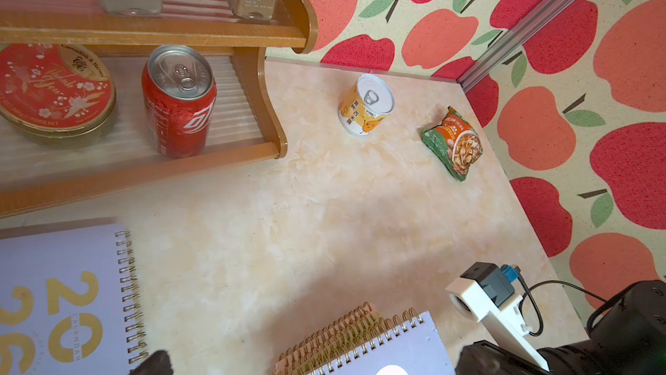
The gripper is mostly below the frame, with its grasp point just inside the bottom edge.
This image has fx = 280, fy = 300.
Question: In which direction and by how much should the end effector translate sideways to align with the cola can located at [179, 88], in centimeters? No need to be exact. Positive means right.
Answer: -11

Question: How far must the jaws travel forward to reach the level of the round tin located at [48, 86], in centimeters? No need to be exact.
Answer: 22

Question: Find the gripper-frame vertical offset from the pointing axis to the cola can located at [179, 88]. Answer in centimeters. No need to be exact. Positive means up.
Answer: 6

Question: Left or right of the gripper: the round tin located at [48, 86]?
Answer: left

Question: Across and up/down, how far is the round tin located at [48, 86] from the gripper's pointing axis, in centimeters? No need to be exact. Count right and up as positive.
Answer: (-25, 6)

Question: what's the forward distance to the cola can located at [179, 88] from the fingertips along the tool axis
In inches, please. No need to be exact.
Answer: 8

